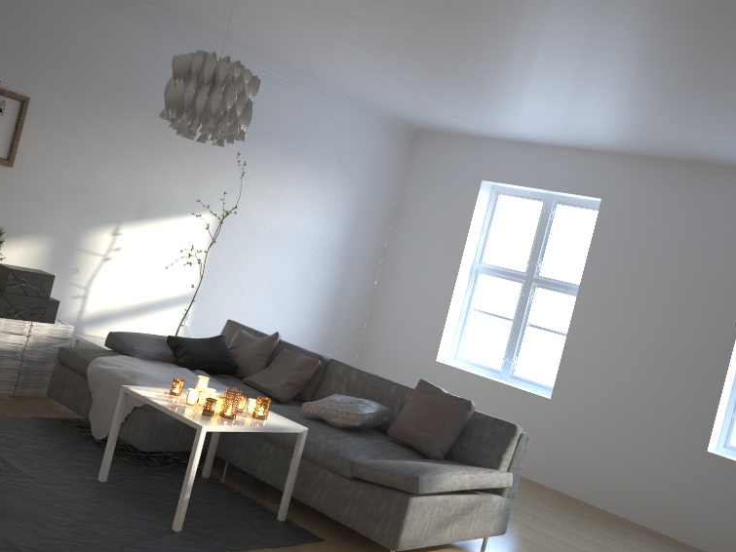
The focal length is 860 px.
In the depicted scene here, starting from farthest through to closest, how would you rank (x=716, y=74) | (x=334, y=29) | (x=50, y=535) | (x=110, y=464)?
(x=334, y=29)
(x=110, y=464)
(x=716, y=74)
(x=50, y=535)

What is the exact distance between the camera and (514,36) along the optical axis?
462 cm

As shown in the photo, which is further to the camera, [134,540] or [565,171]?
[565,171]

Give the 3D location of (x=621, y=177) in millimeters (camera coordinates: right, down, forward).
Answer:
(2074, -810, 7068)

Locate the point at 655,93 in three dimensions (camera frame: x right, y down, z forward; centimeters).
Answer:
(168, -107, 503)

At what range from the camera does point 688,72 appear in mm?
4486

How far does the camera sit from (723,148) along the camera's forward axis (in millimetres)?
5987

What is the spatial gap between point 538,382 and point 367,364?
5.80 feet

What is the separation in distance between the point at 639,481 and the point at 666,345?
3.46 ft

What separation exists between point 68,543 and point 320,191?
4639 millimetres

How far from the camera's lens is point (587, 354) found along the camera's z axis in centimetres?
704

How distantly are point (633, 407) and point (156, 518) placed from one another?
13.2 feet

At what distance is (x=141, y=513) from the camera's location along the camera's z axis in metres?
4.11

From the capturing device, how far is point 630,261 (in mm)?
6918

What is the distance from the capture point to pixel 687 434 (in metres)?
6.44

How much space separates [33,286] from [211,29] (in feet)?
7.35

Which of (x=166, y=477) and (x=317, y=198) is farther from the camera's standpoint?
(x=317, y=198)

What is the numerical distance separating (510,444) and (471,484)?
442 mm

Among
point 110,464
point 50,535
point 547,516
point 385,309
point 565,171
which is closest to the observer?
point 50,535

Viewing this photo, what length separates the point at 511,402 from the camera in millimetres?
7409

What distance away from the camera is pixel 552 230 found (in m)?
7.68

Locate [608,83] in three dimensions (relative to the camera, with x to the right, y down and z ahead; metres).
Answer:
(1.42, -1.13, 5.07)

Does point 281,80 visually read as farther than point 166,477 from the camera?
Yes
